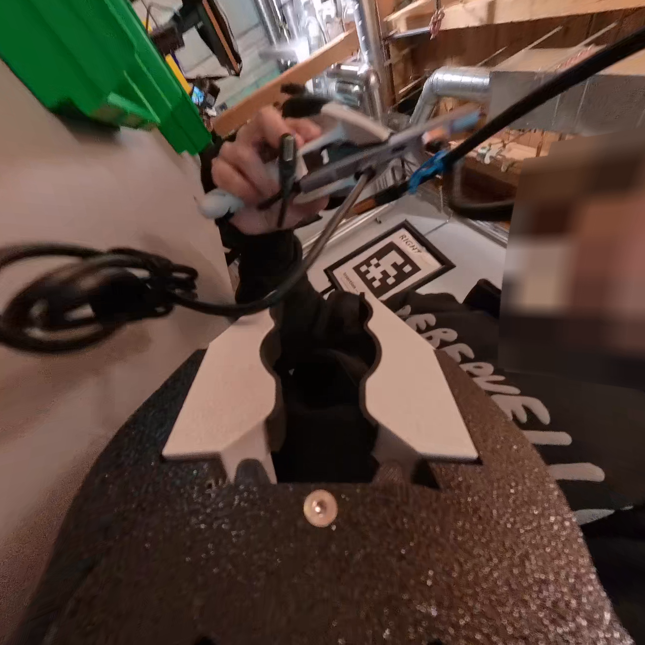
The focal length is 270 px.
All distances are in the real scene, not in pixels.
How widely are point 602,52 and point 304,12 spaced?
6.000 meters

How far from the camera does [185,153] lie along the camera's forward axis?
0.811 m

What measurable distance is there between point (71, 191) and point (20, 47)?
132mm

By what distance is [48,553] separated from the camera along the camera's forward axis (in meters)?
0.095

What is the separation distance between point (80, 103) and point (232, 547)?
14.75 inches

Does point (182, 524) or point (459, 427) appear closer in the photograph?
point (182, 524)

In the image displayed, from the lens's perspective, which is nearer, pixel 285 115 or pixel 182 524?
pixel 182 524

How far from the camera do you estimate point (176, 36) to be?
68.4 centimetres

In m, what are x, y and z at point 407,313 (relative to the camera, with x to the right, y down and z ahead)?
(0.143, -0.014, 0.453)

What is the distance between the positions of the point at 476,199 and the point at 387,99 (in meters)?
1.739

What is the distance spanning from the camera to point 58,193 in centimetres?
20.1

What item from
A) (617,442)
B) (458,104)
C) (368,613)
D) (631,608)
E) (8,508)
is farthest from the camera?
(458,104)

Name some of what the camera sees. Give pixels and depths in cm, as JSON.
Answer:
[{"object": "black-and-white marker card", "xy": [387, 268], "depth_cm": 81.0}, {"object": "black coil", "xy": [87, 296], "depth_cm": 10.3}, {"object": "green bin", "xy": [104, 59], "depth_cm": 23.4}, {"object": "white table", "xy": [70, 401], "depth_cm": 12.9}, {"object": "dark plug", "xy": [288, 153], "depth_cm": 17.3}, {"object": "black sleeve", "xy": [314, 366], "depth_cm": 42.1}]

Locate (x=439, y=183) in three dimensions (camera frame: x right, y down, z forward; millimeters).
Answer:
(1589, -1875, 3662)

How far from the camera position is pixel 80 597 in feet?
0.135

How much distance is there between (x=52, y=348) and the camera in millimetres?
105

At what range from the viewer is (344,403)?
340 millimetres

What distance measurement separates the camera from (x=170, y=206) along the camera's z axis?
0.414m
